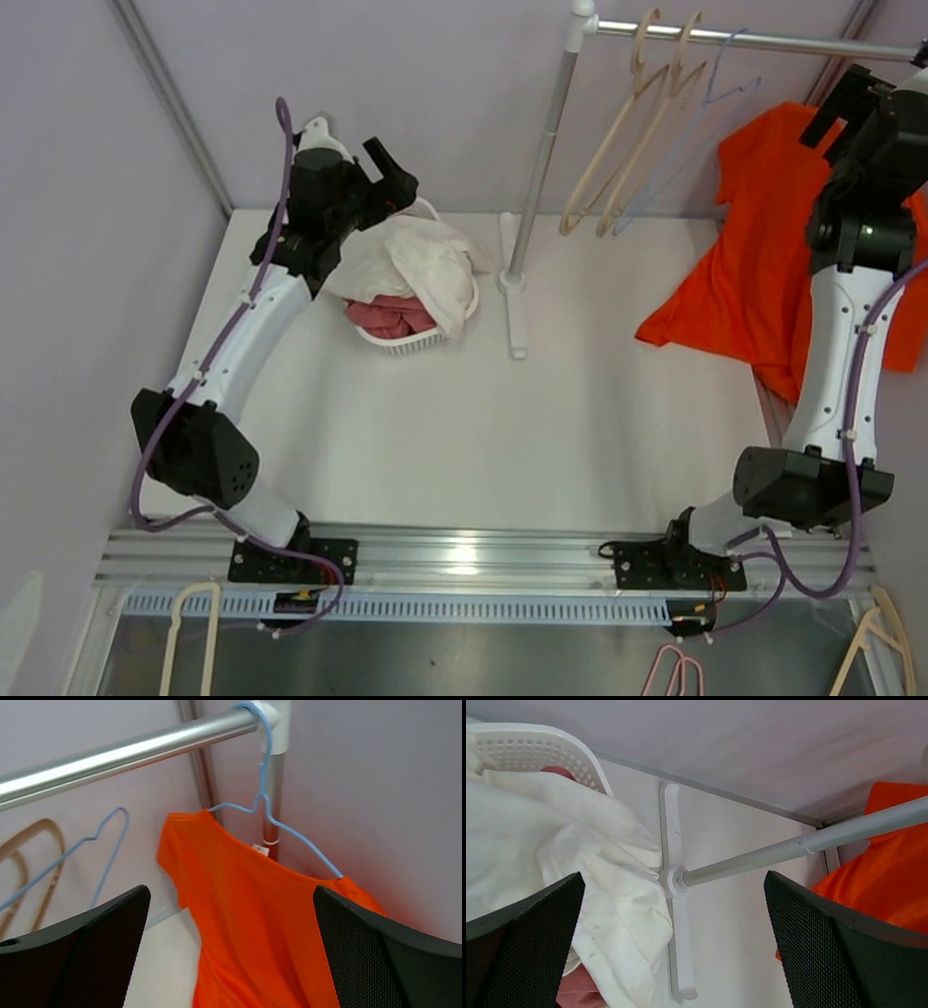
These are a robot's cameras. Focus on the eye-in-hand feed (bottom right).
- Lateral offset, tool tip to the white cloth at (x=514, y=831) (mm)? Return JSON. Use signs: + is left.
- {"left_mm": 154}
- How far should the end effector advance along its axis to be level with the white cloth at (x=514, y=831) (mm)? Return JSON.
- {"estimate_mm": 117}
